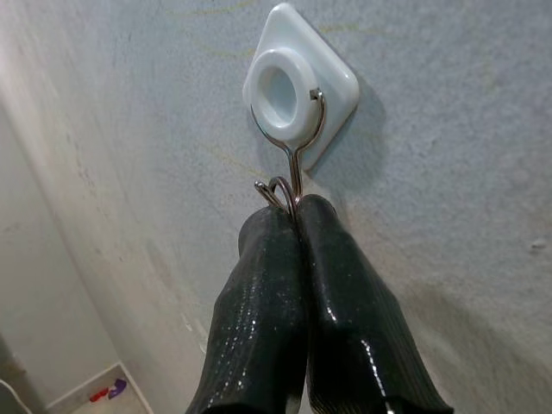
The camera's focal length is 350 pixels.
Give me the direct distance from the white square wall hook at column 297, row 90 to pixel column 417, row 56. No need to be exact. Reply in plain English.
Roughly 4 cm.
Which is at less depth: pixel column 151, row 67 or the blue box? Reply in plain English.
I don't see any blue box in this image.
